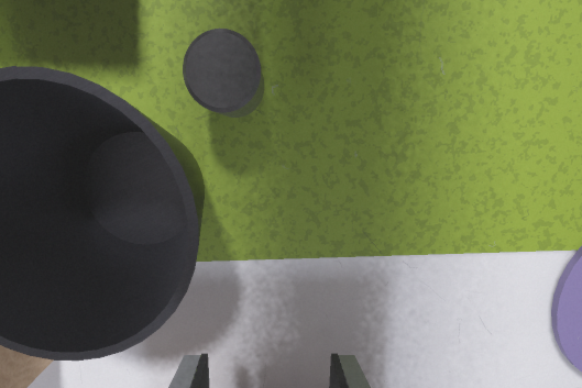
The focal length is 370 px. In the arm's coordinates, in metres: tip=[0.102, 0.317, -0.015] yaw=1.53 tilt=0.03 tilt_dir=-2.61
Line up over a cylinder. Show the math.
Cylinder: at (223, 73)
Going straight down, the gripper lands at: (272, 271)
Error right in the picture: about -0.016 m
Error up in the picture: about 0.088 m
Picture right, in the arm's axes = (cos(yaw), sin(yaw)) = (cos(1.53), sin(1.53)) = (0.041, 0.999)
Picture up, in the arm's axes = (-sin(yaw), cos(yaw)) = (-0.999, 0.041)
Move = error right * picture right + error up * picture up = -0.016 * (0.041, 0.999) + 0.088 * (-0.999, 0.041) = (-0.089, -0.012) m
Goal = tip + move = (0.102, 0.317) + (-0.089, -0.012) = (0.013, 0.305) m
Length of the move = sqrt((-0.089)^2 + (-0.012)^2) = 0.090 m
Lined up before moving (within 0.02 m)? 0.090 >= 0.02, so no
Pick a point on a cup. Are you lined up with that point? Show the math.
Cup: at (54, 213)
Going straight down, the gripper lands at: (272, 271)
Error right in the picture: about -0.092 m
Error up in the picture: about 0.036 m
Picture right, in the arm's axes = (cos(yaw), sin(yaw)) = (cos(1.53), sin(1.53)) = (0.041, 0.999)
Picture up, in the arm's axes = (-sin(yaw), cos(yaw)) = (-0.999, 0.041)
Move = error right * picture right + error up * picture up = -0.092 * (0.041, 0.999) + 0.036 * (-0.999, 0.041) = (-0.040, -0.090) m
Goal = tip + move = (0.102, 0.317) + (-0.040, -0.090) = (0.062, 0.227) m
Length of the move = sqrt((-0.040)^2 + (-0.090)^2) = 0.098 m
Lined up (within 0.02 m)? 0.098 >= 0.02, so no
